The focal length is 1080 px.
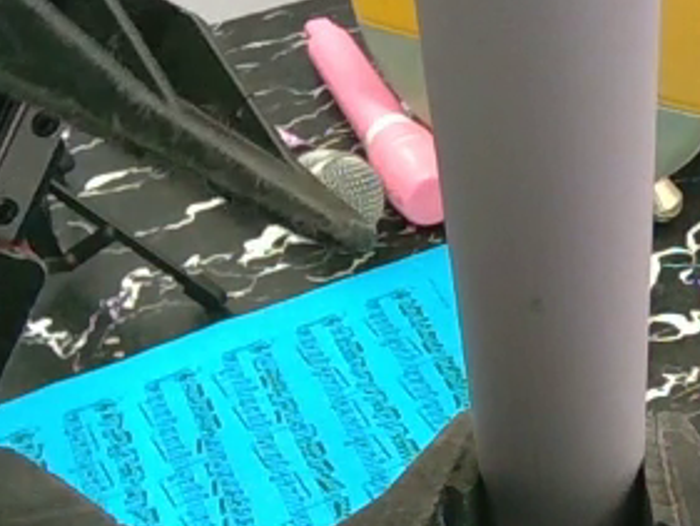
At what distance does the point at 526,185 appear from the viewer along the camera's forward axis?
3.51 inches

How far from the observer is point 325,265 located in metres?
0.635

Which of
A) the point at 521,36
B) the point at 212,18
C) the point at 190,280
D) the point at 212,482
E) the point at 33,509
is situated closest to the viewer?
the point at 521,36

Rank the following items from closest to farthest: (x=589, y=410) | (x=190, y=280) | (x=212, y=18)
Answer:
(x=589, y=410) < (x=190, y=280) < (x=212, y=18)

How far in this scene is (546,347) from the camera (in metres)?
0.099

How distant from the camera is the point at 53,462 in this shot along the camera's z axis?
56.0 centimetres

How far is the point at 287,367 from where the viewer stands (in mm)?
580

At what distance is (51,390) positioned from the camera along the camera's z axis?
597mm

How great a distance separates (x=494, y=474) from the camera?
0.115m

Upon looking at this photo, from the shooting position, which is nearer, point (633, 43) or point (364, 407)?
point (633, 43)

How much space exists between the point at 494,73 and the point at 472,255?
0.75 inches

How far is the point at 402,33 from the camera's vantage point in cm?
62.0

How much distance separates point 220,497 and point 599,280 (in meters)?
0.451

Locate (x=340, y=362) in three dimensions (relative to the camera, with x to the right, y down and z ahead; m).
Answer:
(-0.003, 0.052, 0.576)

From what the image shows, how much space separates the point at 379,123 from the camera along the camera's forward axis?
26.07 inches

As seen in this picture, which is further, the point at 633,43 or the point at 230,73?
the point at 230,73

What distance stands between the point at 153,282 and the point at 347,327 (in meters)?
0.119

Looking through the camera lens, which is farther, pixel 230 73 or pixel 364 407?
pixel 364 407

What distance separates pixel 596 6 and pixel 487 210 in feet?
0.068

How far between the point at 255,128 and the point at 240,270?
0.433 metres

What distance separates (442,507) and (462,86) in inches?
1.67

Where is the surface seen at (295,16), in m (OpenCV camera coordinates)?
(-0.036, -0.183, 0.845)

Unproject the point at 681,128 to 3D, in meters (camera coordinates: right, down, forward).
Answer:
(0.171, -0.071, 0.545)
